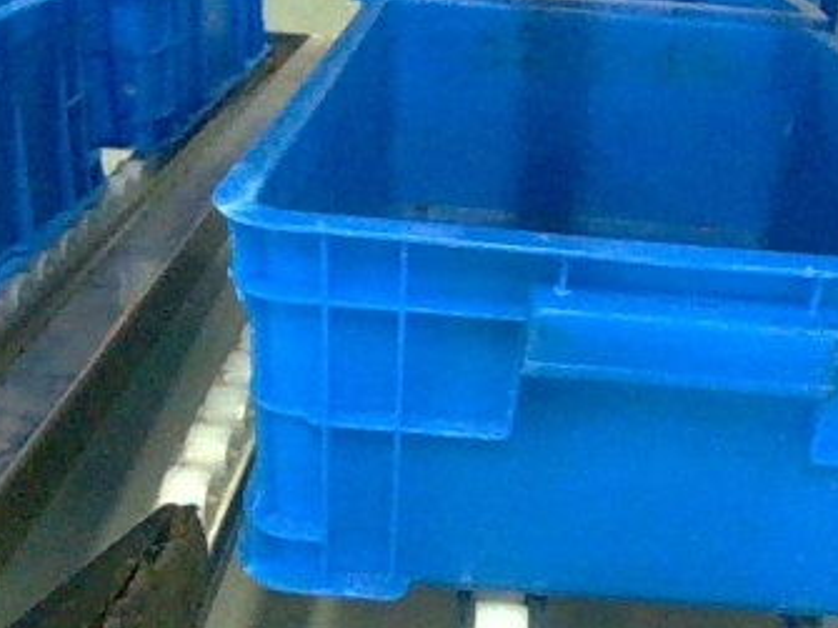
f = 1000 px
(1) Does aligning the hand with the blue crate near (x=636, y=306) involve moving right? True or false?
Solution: True.
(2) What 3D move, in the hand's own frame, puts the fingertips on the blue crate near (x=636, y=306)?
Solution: Right: 3.3 centimetres, then down: 9.3 centimetres, then forward: 18.5 centimetres.
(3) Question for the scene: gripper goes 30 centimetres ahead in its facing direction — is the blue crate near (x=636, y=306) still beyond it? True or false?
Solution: False.
